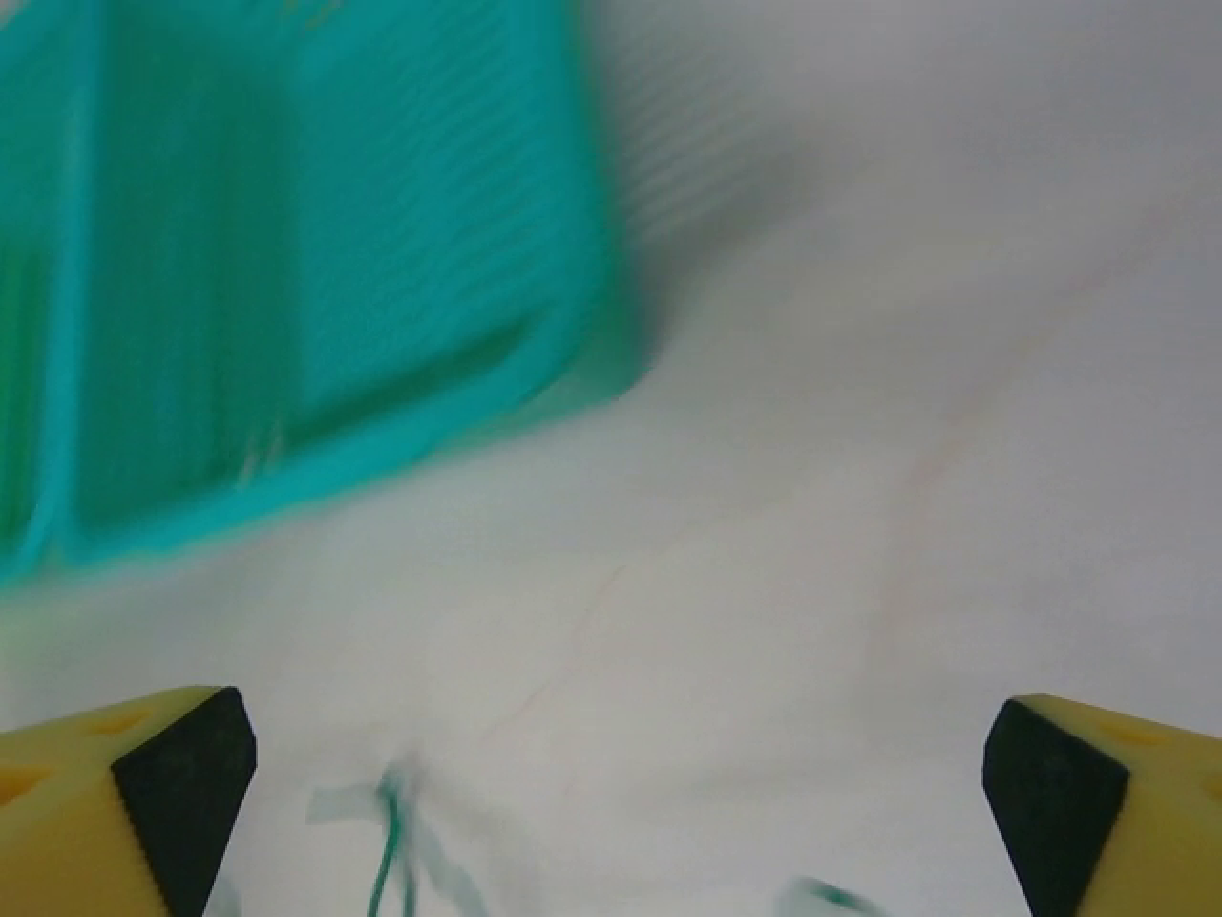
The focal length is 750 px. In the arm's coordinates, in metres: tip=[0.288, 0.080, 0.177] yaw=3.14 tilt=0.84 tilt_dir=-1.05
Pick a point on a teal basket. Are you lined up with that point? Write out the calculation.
Teal basket: pixel (312, 247)
Going straight down, the gripper lands at: (876, 673)
Offset right in the picture ≈ -0.281 m
Offset up in the picture ≈ 0.221 m
Picture right, in the arm's axes = (cos(yaw), sin(yaw)) = (cos(3.14), sin(3.14)) = (-1.000, 0.002)
Picture up, in the arm's axes = (-sin(yaw), cos(yaw)) = (-0.002, -1.000)
Move = offset right × picture right + offset up × picture up = -0.281 × (-1.000, 0.002) + 0.221 × (-0.002, -1.000) = (0.281, -0.222) m
New position = tip + move = (0.288, 0.080) + (0.281, -0.222) = (0.569, -0.142) m
Length of the move = √(0.281² + (-0.222)²) = 0.358 m
Lined up (within 0.02 m)? 0.358 ≥ 0.02, so no
